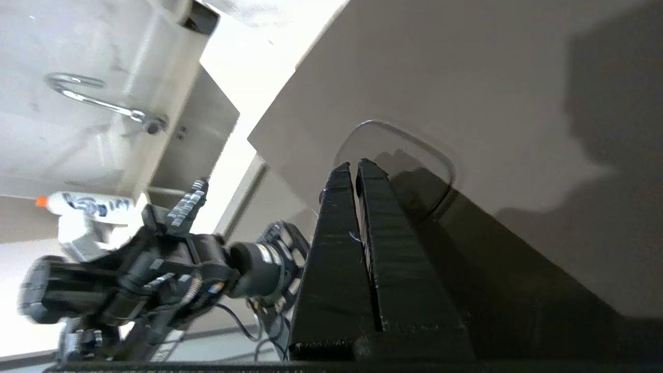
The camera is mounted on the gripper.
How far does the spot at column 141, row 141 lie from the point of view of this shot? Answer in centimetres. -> 117.5
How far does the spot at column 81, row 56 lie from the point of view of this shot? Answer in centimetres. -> 97.3
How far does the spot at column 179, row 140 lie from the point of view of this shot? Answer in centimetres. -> 115.7
